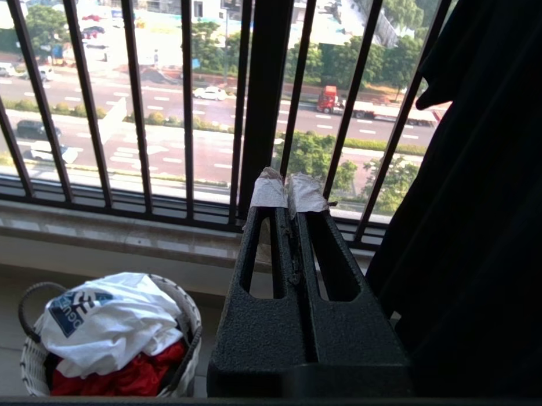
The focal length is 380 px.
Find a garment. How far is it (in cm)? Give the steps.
Location: (113, 318)
Edge pixels: (93, 280), (126, 364)
Apparent size = √((126 − 93)² + (364 − 280)²) = 90 px
True size ≈ 19.9 cm
Distance from the camera = focal length × true size ÷ apparent size = 380 × 19.9 ÷ 90 = 84.0 cm
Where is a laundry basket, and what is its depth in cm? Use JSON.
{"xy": [33, 359], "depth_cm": 82.3}
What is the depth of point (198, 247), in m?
1.145
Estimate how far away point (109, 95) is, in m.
0.957
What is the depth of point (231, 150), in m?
1.054
